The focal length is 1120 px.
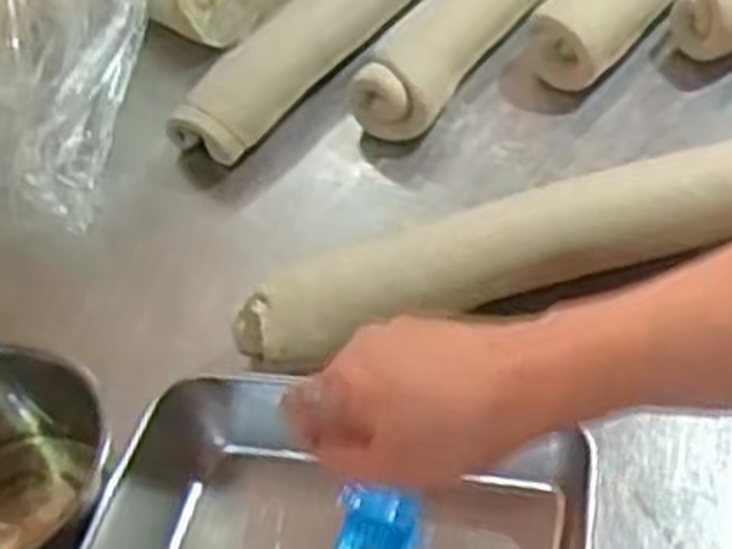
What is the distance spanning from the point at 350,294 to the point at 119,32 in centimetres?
25.1

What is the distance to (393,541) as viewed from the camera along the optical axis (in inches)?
23.05

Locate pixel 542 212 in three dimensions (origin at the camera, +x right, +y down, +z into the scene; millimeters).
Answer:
(105, -37, 658)

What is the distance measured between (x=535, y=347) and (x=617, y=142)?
0.366m

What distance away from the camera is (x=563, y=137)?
75.8 cm

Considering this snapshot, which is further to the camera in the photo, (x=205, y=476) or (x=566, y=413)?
(x=205, y=476)

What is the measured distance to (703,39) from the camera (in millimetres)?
774

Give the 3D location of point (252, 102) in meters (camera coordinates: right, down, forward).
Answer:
(-0.079, -0.121, 0.803)

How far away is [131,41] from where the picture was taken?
78.1cm

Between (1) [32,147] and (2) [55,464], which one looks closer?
(2) [55,464]

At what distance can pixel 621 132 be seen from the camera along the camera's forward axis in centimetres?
76.0

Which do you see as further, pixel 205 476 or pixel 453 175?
pixel 453 175

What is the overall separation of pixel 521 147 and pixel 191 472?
0.307 m

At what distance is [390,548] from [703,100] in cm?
39.5

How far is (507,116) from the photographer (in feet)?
2.543

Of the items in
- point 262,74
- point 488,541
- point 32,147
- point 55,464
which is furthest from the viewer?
point 262,74

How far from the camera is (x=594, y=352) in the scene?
41.9 centimetres

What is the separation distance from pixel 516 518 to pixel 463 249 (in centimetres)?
16.6

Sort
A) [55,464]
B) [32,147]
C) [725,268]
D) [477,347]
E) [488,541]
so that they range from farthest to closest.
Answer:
[32,147]
[55,464]
[488,541]
[477,347]
[725,268]

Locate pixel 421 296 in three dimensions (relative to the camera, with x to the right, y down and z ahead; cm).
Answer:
(3.3, 1.3, 65.6)

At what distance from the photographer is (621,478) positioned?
582 mm

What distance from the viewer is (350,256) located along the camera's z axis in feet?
2.162

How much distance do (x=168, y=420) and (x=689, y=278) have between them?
1.058 feet
